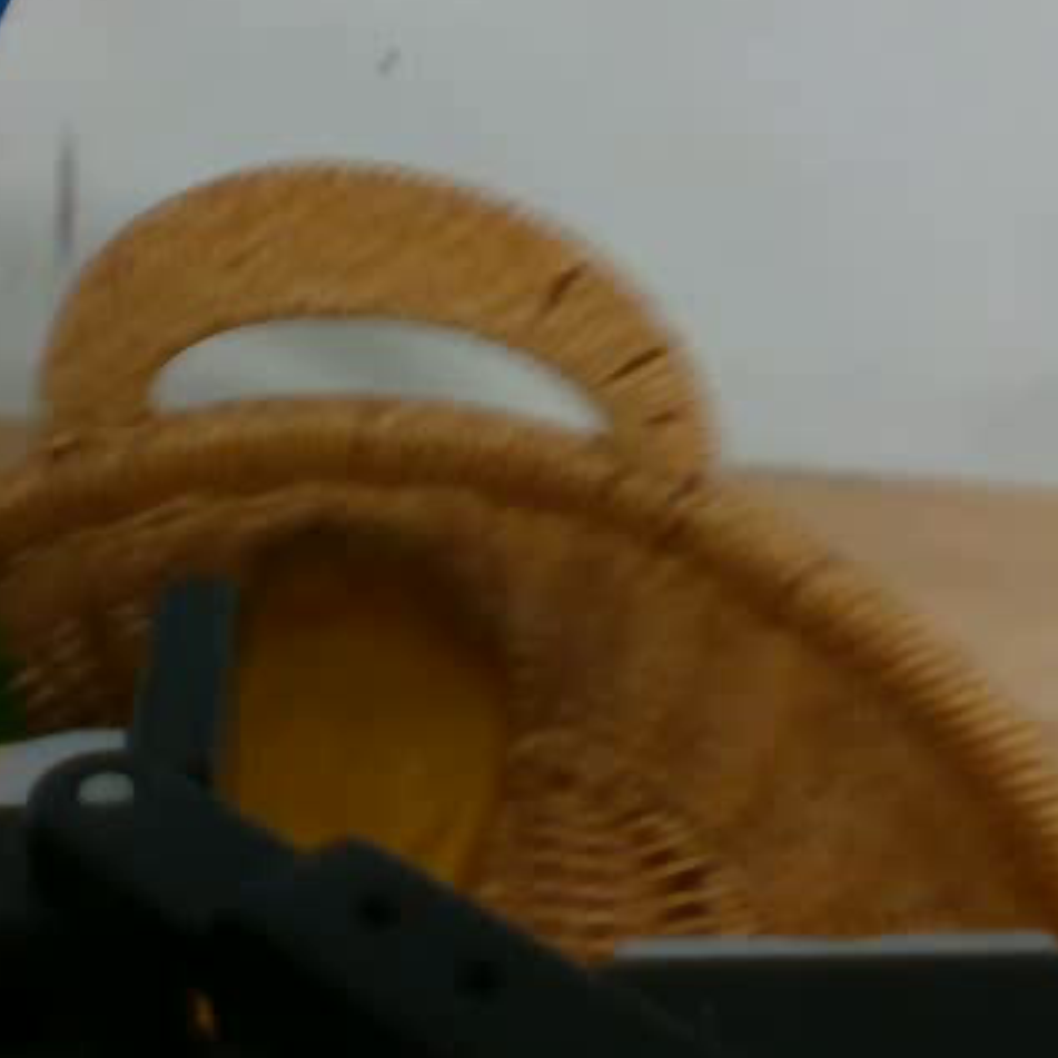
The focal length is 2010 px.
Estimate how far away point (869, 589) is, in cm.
31.5
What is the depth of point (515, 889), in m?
0.366
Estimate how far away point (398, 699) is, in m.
0.337
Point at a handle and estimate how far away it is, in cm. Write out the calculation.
Pixel: (275, 241)
Opposite edges: (74, 285), (670, 332)
Span in pixels = √((670 − 74)² + (332 − 285)²) = 598 px
Actual span ≈ 9.0 cm
Depth = focal length × actual span ÷ span in pixels = 2010 × 9.0 ÷ 598 = 30.3 cm
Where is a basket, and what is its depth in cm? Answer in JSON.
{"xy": [752, 752], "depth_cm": 35.6}
